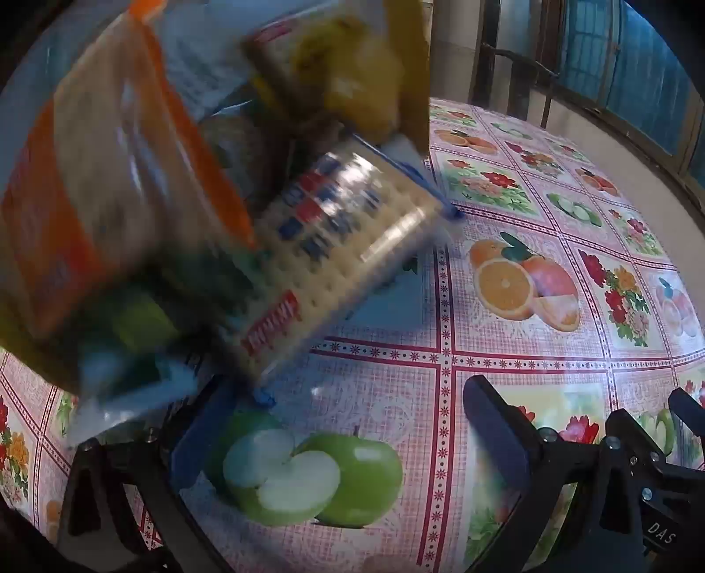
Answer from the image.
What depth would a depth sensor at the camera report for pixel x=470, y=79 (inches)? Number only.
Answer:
50.1
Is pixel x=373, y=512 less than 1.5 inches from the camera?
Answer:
no
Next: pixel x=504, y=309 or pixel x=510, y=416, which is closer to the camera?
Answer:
pixel x=510, y=416
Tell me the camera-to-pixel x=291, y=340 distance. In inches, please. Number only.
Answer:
3.5
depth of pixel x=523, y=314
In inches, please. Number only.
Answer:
5.0
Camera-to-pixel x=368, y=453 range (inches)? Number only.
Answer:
3.6
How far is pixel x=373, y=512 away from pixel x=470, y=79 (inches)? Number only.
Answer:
84.7
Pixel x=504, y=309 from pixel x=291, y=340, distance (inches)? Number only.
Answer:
4.4
